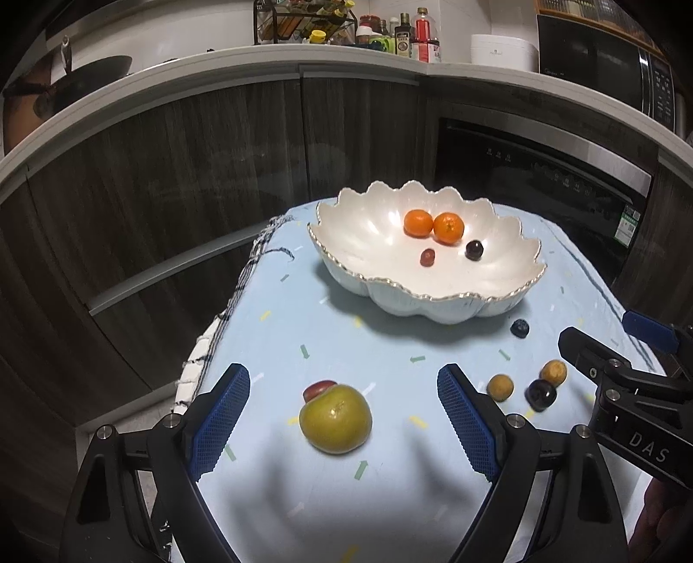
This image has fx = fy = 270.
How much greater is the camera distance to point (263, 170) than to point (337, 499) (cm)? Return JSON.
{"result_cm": 35.3}
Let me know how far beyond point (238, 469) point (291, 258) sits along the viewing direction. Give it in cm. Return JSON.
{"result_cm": 20.1}
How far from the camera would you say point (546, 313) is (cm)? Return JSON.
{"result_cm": 25.9}
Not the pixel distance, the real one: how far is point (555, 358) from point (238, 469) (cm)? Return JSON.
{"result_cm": 31.4}
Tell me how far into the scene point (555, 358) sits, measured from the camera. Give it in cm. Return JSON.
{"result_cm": 21.0}
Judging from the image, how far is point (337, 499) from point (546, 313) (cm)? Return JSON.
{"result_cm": 30.5}
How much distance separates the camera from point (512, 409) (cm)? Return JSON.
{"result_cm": 17.9}
